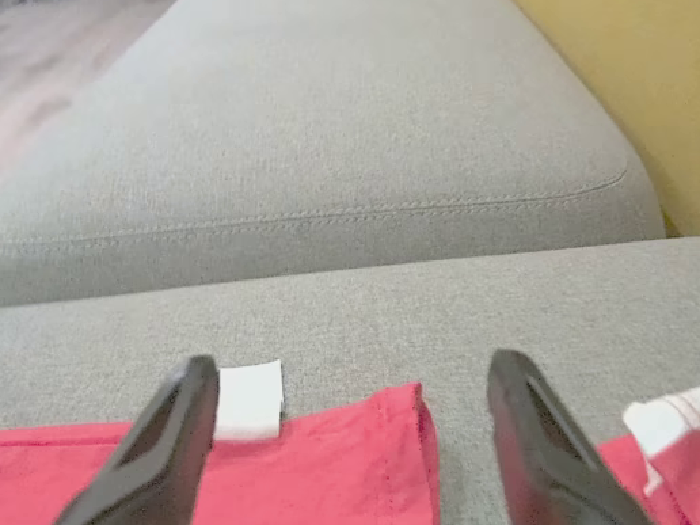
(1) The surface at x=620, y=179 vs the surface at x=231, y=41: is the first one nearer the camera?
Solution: yes
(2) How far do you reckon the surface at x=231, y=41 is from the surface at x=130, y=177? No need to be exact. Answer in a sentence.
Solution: It comes to 321 millimeters.
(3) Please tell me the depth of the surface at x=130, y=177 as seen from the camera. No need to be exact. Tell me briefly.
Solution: 527 millimeters, roughly.
